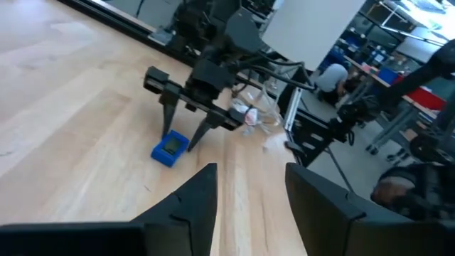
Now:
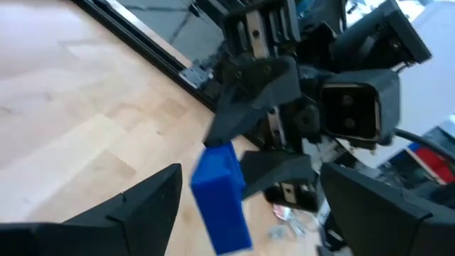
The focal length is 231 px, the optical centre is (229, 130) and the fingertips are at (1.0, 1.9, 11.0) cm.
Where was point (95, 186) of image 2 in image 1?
[105, 106]
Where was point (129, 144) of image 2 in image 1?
[122, 84]
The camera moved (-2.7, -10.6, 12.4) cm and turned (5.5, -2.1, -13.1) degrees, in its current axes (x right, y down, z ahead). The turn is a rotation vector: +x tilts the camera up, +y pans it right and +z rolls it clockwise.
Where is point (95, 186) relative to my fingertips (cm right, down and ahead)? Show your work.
Same point in image 1: (105, 106)
Lens distortion: small
Corrected for the turn = (105, 106) rotated by (-5.5, 2.1, 13.1) degrees = (123, 103)
Disparity in y = 103 - 186 = -83 px
Pixels from centre = 103 - 130 = -27 px
Depth = (focal length * move down - pixels from centre * move ahead) / disparity = (231 * (-10.6) - (-27) * 12.4) / (-83) = (-2448.6 - (-334.8)) / (-83) = -2113.8 / (-83) = 25.5 cm
Right of the camera ~ -14.9 cm
Down from the camera ~ 6.3 cm
Offset = (right, down, depth) - fingertips = (-14.9, 6.3, 25.5) - (1.0, 1.9, 11.0) = (-15.9, 4.4, 14.5) cm
Between the fingers? no
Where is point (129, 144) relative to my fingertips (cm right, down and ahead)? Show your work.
Same point in image 1: (122, 84)
Lens distortion: small
Corrected for the turn = (122, 84) rotated by (-5.5, 2.1, 13.1) degrees = (144, 86)
Disparity in y = 86 - 144 = -58 px
Pixels from centre = 86 - 130 = -44 px
Depth = (focal length * move down - pixels from centre * move ahead) / disparity = (231 * (-10.6) - (-44) * 12.4) / (-58) = (-2448.6 - (-545.6)) / (-58) = -1903 / (-58) = 32.8 cm
Right of the camera = (x - centre x) * depth / focal length = (129 - 229) * 32.8 / 231 = -14.2 cm
Down from the camera = (y - centre y) * depth / focal length = (144 - 130) * 32.8 / 231 = 2.0 cm
Offset = (right, down, depth) - fingertips = (-14.2, 2.0, 32.8) - (1.0, 1.9, 11.0) = (-15.2, 0.1, 21.8) cm
Between the fingers? no
